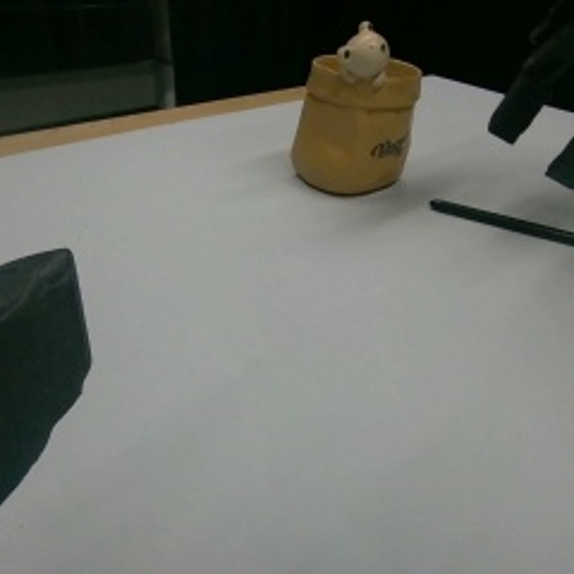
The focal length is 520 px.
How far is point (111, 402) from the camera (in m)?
0.193
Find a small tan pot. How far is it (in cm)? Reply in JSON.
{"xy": [357, 125], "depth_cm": 33.2}
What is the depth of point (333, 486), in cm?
17.1
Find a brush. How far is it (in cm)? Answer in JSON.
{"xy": [517, 223], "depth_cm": 33.9}
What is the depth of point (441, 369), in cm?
22.2
